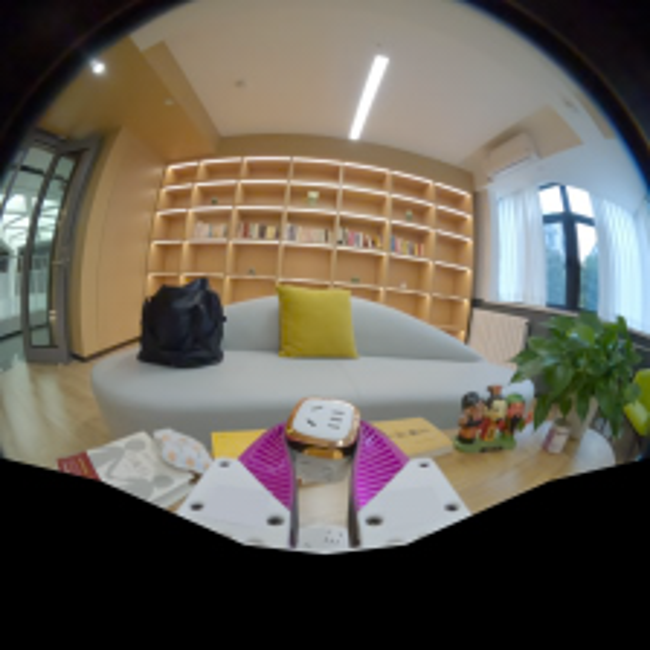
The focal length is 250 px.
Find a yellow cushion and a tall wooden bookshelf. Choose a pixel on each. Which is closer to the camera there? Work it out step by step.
Yellow cushion: at (311, 320), depth ~ 125.3 cm
Tall wooden bookshelf: at (251, 224), depth ~ 260.5 cm
Comparison: 125.3 < 260.5
Closer: yellow cushion
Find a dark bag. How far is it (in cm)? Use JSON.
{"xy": [181, 326], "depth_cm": 81.5}
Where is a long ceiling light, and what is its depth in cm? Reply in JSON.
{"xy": [361, 114], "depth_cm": 149.0}
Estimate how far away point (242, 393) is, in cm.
74.5
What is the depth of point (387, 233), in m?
2.632
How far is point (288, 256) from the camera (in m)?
2.699
